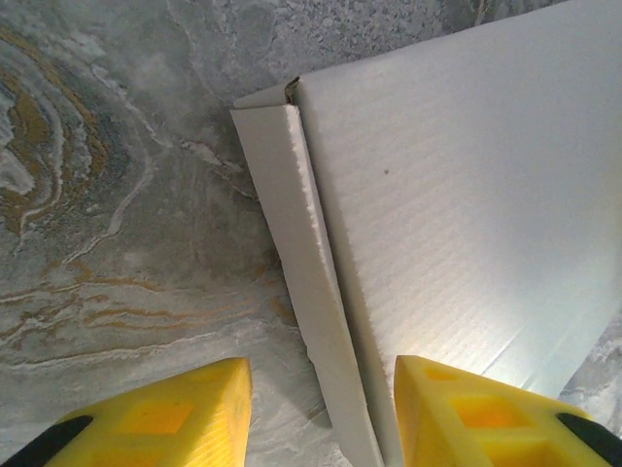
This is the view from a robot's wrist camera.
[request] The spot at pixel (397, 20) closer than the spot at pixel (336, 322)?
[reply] no
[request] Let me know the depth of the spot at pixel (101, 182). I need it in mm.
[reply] 87
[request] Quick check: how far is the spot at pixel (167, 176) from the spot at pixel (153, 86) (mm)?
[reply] 21
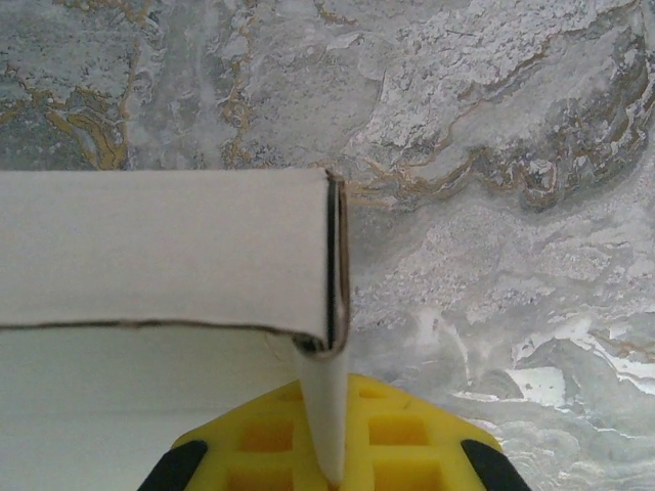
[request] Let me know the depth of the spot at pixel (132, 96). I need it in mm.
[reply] 146
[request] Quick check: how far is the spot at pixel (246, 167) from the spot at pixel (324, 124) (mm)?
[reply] 36
